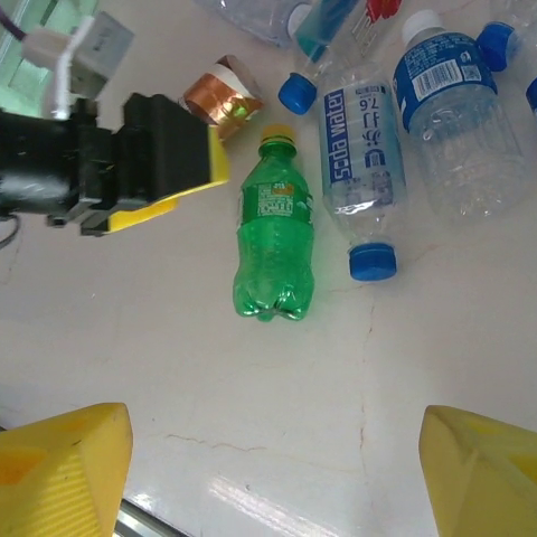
**Question:** Because of the blue cap at <373, 262>, which side of the frame is the risky lane, left or right?
**Answer:** right

**Question:** Where should a robot be, left or right of the blue cap at <373, 262>, to pull it away from the side edge of the picture it's nearest?
**Answer:** left

**Question:** If this photo were turned upside down, which would then appear higher in it: the blue cap at <373, 262> or the blue-labelled bottle at <363, 165>?
**Answer:** the blue cap

